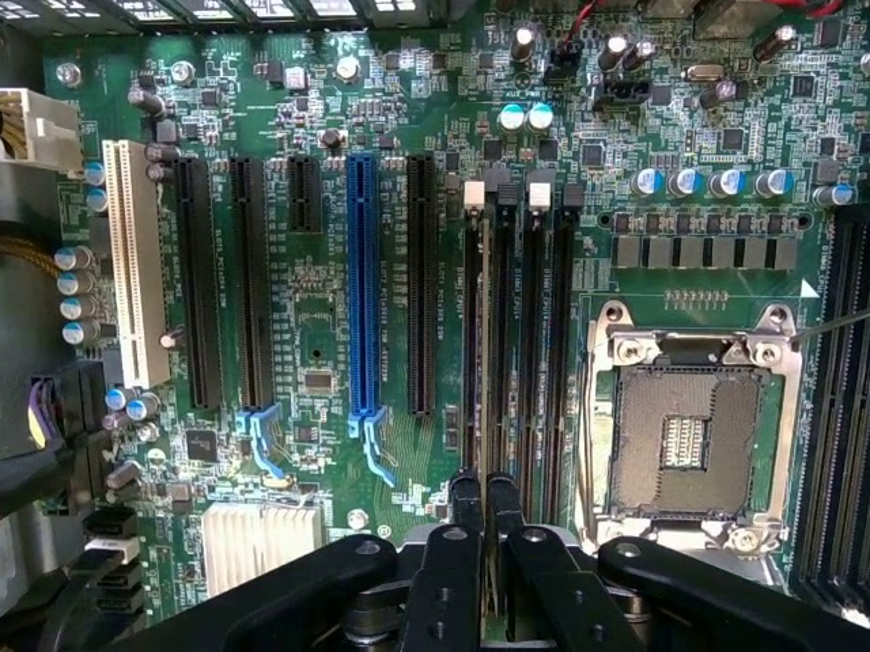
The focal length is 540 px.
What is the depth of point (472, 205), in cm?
17.0
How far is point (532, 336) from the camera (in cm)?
18.9
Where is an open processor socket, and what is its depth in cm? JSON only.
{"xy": [687, 436], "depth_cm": 19.2}
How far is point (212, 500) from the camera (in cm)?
21.2
